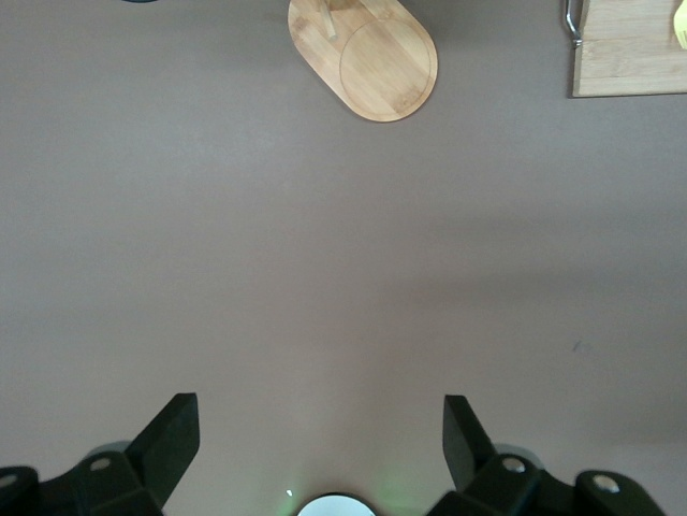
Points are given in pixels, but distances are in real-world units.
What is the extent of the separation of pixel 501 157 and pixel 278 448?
570 mm

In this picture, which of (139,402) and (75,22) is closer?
(75,22)

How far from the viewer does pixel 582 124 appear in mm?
566

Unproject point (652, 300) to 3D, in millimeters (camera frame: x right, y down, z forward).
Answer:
(455, 56, 614)

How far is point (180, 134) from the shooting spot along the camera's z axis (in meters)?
0.584

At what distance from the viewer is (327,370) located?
65.2 cm

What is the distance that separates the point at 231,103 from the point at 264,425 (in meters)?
0.495

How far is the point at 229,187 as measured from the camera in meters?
0.597

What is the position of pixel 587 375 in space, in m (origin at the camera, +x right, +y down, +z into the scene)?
(0.374, 0.176, 0.642)

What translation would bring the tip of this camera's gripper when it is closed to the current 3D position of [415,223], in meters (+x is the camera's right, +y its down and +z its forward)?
(0.110, -0.119, 0.436)

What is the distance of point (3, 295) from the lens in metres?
0.640

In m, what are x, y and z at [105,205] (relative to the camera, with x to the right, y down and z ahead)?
(-0.354, -0.083, 0.607)

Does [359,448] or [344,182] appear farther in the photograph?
[359,448]

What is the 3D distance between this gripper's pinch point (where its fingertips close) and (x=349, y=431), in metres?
0.551

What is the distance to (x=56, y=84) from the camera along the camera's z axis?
0.574 metres

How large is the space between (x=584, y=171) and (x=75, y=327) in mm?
796

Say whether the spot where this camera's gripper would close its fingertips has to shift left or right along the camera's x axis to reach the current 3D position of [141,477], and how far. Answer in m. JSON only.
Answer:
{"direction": "left", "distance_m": 0.046}

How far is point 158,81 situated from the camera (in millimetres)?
570

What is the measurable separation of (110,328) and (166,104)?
352 mm

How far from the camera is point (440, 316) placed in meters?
0.628

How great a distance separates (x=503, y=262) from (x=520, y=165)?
0.460ft

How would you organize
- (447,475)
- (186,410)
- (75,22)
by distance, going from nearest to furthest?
(186,410) → (75,22) → (447,475)

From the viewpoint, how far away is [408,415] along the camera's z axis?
26.15 inches

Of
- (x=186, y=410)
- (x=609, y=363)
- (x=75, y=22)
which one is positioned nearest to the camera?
(x=186, y=410)

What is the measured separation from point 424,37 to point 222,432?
0.664 metres

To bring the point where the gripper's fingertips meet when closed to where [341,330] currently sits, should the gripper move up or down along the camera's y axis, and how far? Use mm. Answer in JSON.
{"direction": "down", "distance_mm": 41}

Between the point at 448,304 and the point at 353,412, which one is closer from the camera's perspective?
the point at 448,304
